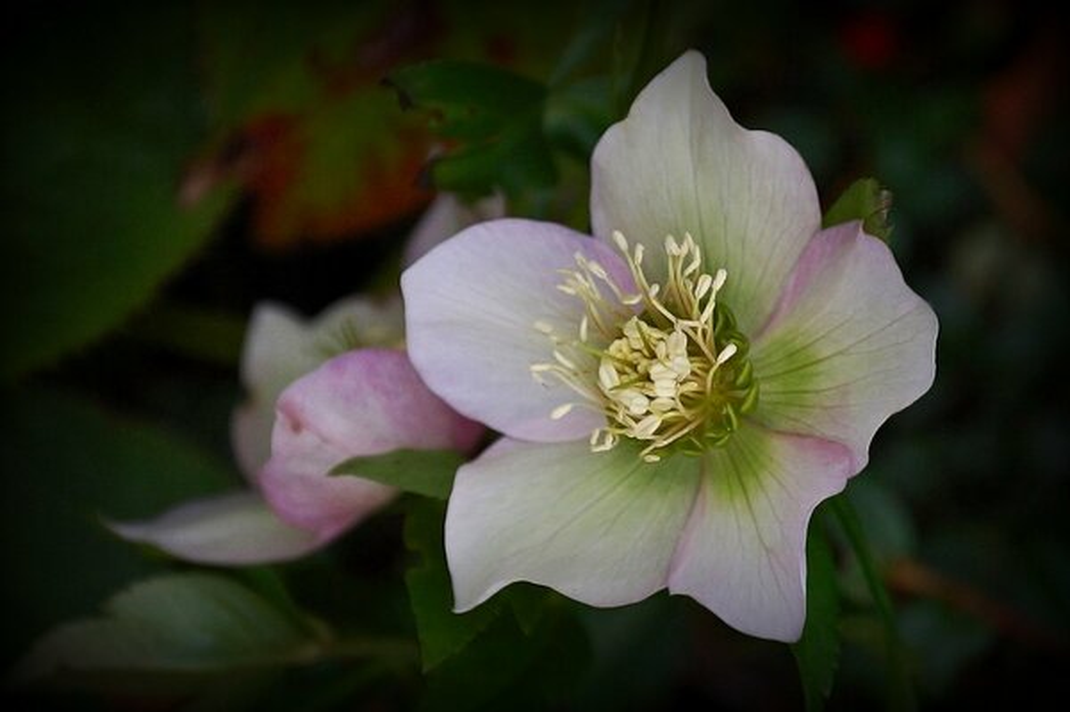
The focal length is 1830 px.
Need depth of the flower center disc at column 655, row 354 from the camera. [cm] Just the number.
20.8
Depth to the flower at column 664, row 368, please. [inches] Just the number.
8.1
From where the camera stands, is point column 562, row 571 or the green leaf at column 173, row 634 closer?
point column 562, row 571
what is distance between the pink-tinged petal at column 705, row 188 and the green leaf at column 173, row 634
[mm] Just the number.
85
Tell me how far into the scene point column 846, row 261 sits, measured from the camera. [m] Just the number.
0.187
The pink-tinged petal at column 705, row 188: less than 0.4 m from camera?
yes
